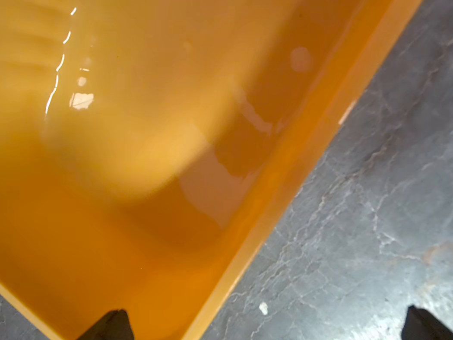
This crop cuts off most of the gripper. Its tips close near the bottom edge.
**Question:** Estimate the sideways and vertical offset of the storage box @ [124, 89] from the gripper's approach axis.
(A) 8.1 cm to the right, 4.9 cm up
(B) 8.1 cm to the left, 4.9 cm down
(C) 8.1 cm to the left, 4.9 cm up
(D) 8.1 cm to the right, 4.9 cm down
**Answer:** C

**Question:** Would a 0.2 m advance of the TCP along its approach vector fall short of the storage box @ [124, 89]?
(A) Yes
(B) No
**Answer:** B

